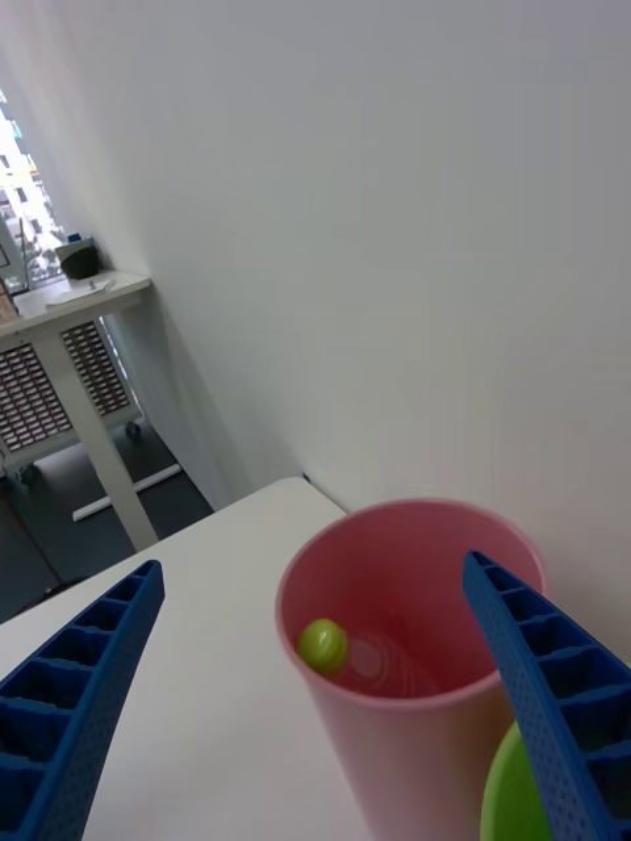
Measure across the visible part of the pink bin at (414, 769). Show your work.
Physical span ≈ 21.2 cm
Edges: (357, 799), (436, 500)
Span in pixels = √((436 − 357)² + (799 − 500)²) = 309 px
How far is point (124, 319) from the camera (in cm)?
204.6
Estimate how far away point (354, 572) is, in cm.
39.4
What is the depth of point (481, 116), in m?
0.32
